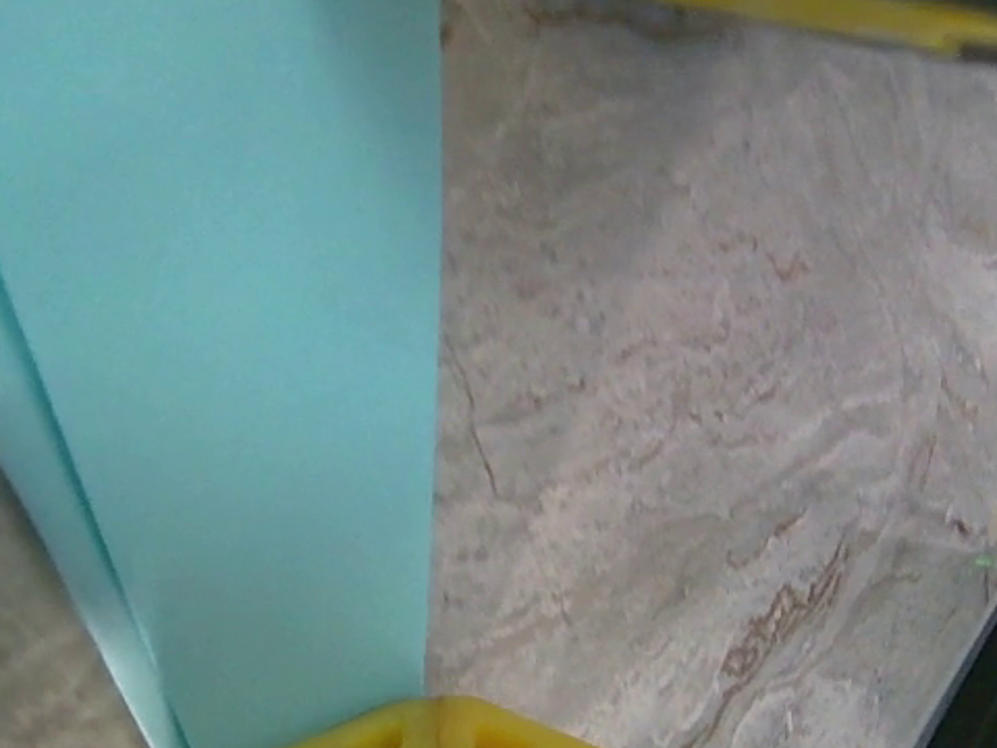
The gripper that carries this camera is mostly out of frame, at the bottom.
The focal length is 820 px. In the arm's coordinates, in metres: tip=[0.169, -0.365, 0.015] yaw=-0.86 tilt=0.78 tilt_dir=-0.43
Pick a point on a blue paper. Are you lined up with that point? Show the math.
Blue paper: pixel (156, 219)
Spot straight below the gripper: (414, 736)
Gap right in the picture ≈ -0.029 m
Gap up in the picture ≈ 0.057 m
Picture right, in the arm's axes = (cos(yaw), sin(yaw)) = (cos(-0.86), sin(-0.86)) = (0.652, -0.758)
Picture up, in the arm's axes = (-sin(yaw), cos(yaw)) = (0.758, 0.652)
Move = gap right * picture right + gap up * picture up = -0.029 * (0.652, -0.758) + 0.057 * (0.758, 0.652) = (0.024, 0.059) m
New position = tip + move = (0.169, -0.365) + (0.024, 0.059) = (0.193, -0.306) m
Distance to move = sqrt(0.024^2 + 0.059^2) = 0.064 m
Lined up (within 0.02 m)? 0.064 >= 0.02, so no
